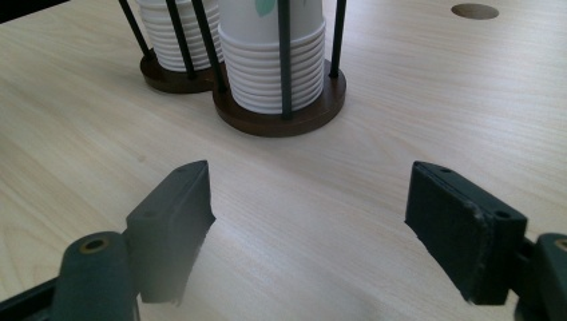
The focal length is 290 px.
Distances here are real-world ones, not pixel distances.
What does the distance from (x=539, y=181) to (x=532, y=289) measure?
14.5 cm

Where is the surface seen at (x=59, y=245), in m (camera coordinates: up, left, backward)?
(-0.047, 0.124, -0.160)

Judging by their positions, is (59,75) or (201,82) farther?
(59,75)

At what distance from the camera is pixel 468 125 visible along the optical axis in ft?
0.674

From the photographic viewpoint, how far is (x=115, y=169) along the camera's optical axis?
197 mm

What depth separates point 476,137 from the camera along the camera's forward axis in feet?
0.645

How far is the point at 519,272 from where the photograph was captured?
6.5 cm

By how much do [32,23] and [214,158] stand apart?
406mm

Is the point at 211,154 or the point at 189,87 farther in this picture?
the point at 189,87

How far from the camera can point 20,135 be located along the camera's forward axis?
0.752ft

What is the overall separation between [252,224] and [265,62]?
3.81 inches

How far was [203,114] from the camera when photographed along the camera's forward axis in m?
0.232

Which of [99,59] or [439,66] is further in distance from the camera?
[99,59]

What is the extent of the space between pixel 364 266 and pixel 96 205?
0.160m

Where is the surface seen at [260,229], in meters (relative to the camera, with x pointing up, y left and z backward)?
(-0.038, 0.012, -0.159)

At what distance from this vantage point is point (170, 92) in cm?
25.4

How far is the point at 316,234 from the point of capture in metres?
0.155
